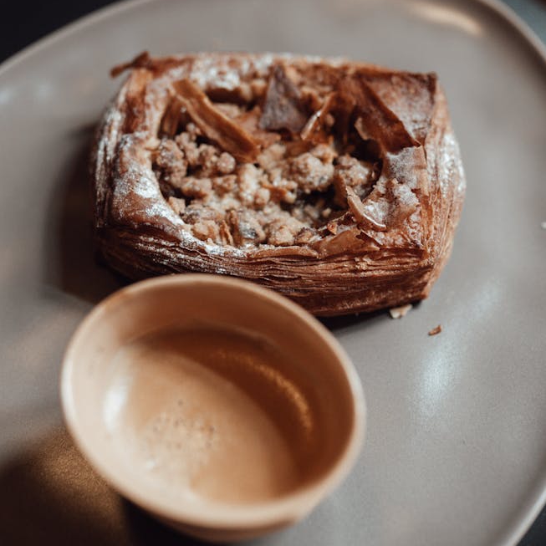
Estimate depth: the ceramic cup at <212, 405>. That's 33.6 centimeters.
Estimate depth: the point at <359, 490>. That's 34.9 centimeters.
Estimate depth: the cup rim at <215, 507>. That's 30.6 centimeters.
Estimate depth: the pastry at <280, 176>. That's 38.6 centimeters.
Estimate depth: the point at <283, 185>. That's 38.2 centimeters.
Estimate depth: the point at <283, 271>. That's 36.0 centimeters.
